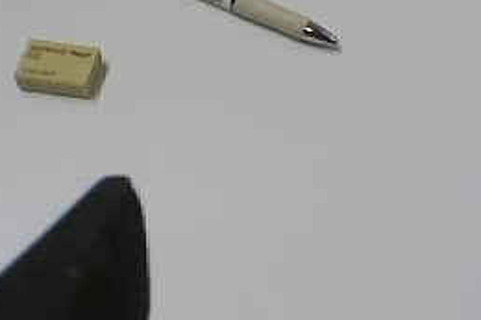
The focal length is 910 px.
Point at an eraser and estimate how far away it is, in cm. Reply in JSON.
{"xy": [56, 67], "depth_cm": 39.6}
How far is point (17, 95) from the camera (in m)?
0.399
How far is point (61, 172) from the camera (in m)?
0.377
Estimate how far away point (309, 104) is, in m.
0.404
